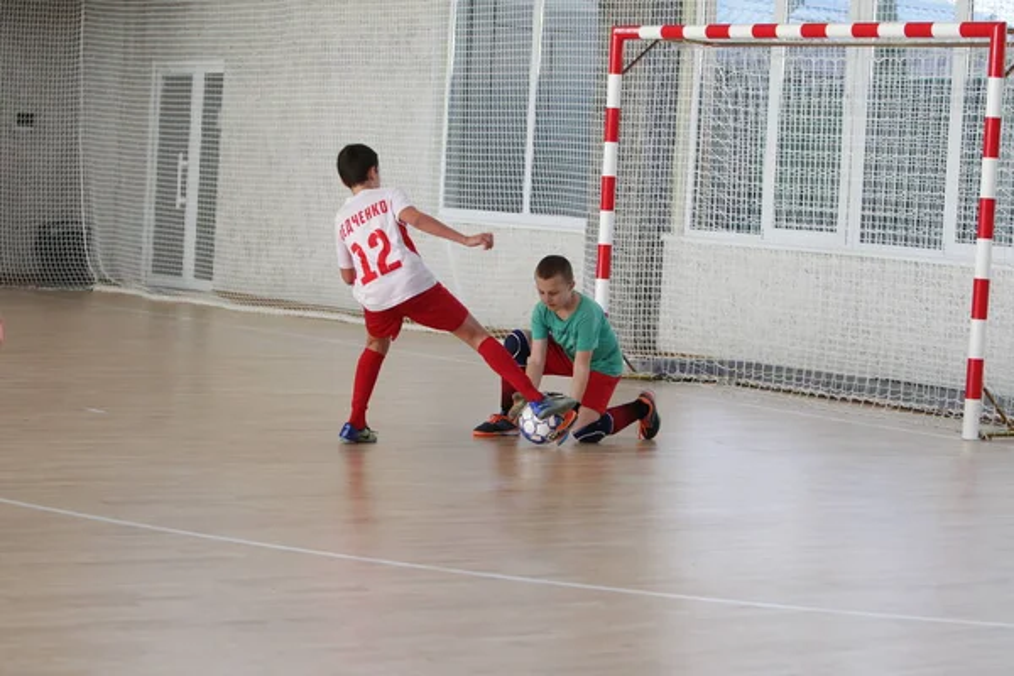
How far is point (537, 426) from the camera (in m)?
10.470
